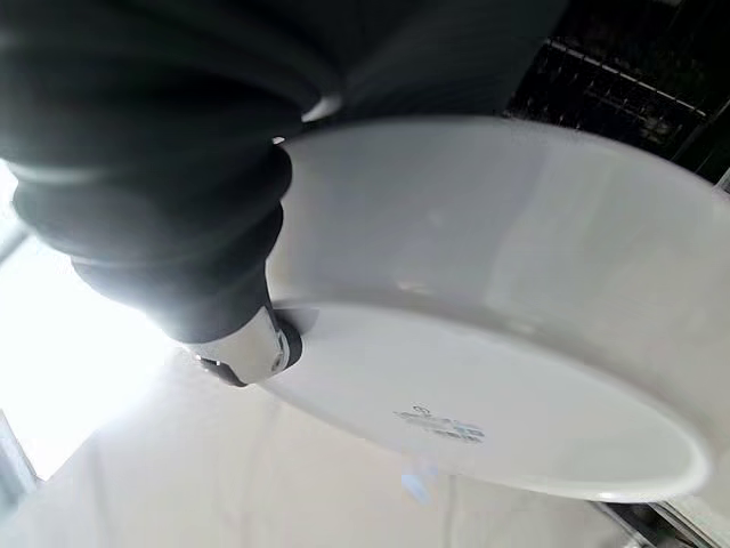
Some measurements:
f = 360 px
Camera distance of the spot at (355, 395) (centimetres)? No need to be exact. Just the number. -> 17
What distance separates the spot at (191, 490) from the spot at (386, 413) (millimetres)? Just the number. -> 695
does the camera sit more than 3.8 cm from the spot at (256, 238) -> Yep
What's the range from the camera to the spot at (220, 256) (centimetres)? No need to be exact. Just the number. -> 7
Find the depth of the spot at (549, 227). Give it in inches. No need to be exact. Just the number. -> 3
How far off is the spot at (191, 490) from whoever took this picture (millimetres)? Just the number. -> 700
